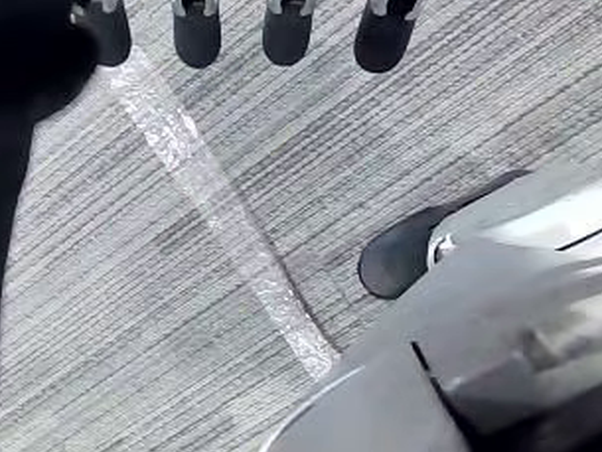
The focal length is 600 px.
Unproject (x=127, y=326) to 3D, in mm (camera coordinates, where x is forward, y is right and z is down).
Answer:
(651, -192, 112)

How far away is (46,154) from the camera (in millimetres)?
645

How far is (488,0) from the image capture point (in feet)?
1.92

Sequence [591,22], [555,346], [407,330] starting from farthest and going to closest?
1. [591,22]
2. [407,330]
3. [555,346]

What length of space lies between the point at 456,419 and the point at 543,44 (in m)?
0.54

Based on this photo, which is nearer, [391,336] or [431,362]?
[431,362]

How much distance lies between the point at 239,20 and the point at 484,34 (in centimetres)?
23.4

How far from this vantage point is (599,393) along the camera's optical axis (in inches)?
4.95

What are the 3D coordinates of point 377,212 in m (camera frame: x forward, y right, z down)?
(0.613, 0.073, -0.015)

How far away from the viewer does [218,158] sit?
0.62m

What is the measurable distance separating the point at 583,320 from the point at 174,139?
20.75 inches

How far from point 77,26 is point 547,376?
0.379 ft

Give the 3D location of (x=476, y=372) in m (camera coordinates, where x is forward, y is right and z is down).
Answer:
(0.142, 0.037, 0.031)

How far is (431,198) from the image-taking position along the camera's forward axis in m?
0.61

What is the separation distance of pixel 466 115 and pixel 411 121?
49mm

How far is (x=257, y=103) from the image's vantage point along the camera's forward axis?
615mm

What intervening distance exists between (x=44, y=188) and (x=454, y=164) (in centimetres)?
43.9

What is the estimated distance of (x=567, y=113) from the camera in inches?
23.26

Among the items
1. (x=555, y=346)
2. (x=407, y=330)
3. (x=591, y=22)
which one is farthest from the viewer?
(x=591, y=22)

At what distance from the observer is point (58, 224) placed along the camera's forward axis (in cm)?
65.1

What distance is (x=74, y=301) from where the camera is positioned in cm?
65.7

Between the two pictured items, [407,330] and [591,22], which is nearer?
[407,330]

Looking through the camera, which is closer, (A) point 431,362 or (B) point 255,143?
(A) point 431,362
